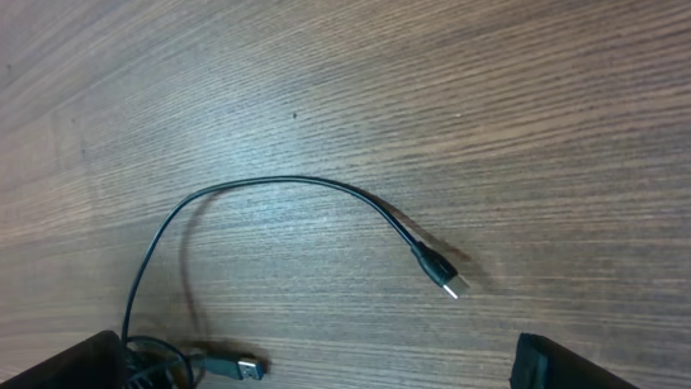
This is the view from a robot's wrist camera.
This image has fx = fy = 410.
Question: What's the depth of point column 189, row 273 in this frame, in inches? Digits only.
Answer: 10.2

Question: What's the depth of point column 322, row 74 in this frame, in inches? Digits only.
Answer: 8.3

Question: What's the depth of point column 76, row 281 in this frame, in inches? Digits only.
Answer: 12.5

